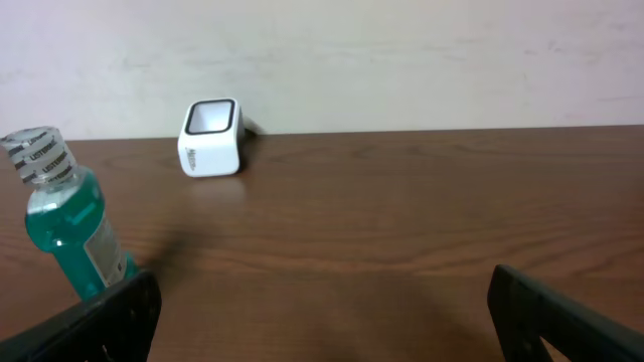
does the point at (x=588, y=343) sit further than 8.9 cm away from the lens
True or false? false
does the point at (x=441, y=51) sit further than 90 cm away from the lens
True or false? false
does the point at (x=641, y=191) sit further than 80 cm away from the lens
True or false? false
does the point at (x=184, y=303) sit further than 50 cm away from the lens
True or false? false
does the point at (x=505, y=202) sit further than 79 cm away from the lens
True or false? false
does the point at (x=117, y=169) sit further than 100 cm away from the lens
True or false? false
Does the point at (x=575, y=45) lie beyond 30 cm of the camera? True or false? true
Not the pixel distance, the real one: how far is the point at (x=117, y=169) from the point at (x=184, y=303)? Roughly is fine. ~35 cm
